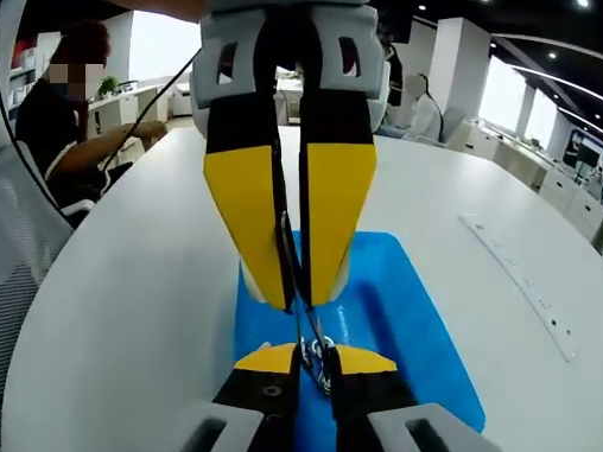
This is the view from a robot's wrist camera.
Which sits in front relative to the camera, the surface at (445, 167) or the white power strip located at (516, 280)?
white power strip located at (516, 280)
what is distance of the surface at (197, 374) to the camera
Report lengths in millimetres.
139
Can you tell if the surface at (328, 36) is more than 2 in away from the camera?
yes
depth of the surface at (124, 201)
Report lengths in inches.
11.8
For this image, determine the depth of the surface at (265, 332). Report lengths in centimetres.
17.2
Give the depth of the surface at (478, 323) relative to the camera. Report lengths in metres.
0.186
